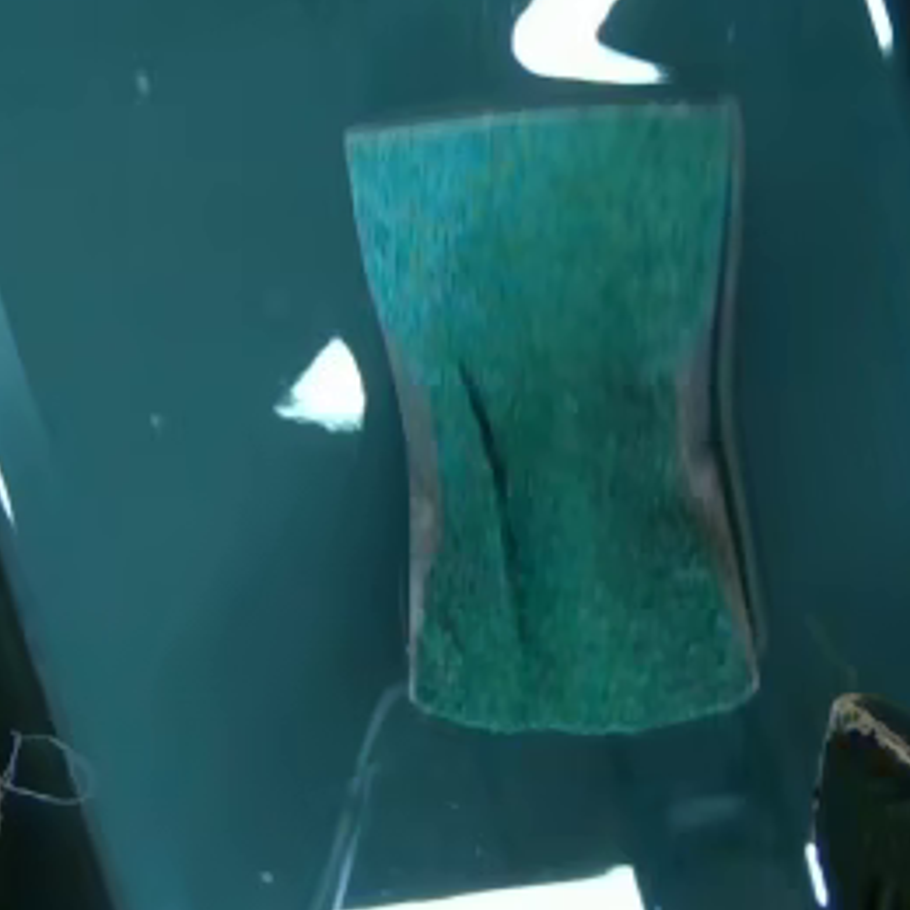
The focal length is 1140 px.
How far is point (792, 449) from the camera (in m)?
0.185
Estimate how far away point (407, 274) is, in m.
0.166
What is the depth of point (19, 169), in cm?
19.7
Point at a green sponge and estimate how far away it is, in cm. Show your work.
Pixel: (544, 218)
Edges: (540, 114), (581, 729)
Apparent span = √((581 − 540)² + (729 − 114)²) = 616 px
Real span ≈ 9.0 cm
Depth = focal length × real span ÷ apparent span = 1140 × 9.0 ÷ 616 = 16.7 cm
